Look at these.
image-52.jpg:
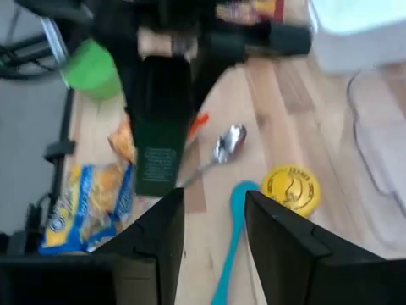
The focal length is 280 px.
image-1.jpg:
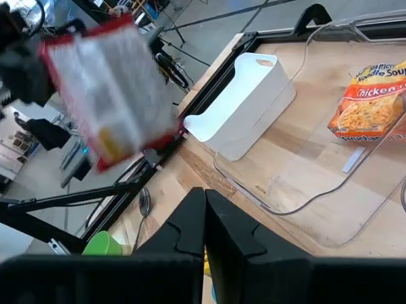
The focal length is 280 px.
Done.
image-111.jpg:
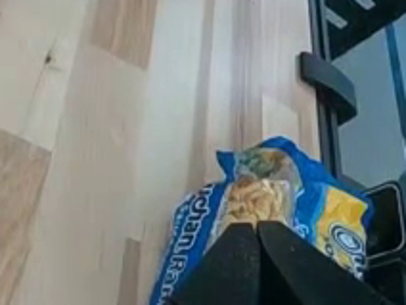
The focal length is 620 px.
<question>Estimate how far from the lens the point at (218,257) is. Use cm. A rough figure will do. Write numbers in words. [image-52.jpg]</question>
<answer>Thirty-three centimetres</answer>
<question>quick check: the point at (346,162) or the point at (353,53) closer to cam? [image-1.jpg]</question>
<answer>The point at (346,162)</answer>
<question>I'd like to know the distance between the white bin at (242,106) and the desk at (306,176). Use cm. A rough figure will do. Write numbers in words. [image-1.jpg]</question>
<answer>Fifteen centimetres</answer>
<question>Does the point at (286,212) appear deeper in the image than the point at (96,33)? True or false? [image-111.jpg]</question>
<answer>False</answer>
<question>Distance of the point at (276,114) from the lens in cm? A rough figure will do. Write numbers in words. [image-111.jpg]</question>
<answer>Forty-one centimetres</answer>
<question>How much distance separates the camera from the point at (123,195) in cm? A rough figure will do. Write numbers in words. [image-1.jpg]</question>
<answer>Seventy-five centimetres</answer>
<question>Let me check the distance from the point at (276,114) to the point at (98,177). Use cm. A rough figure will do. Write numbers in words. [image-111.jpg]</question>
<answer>Sixteen centimetres</answer>
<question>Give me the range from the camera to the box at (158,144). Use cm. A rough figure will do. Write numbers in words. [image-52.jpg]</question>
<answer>Sixteen centimetres</answer>
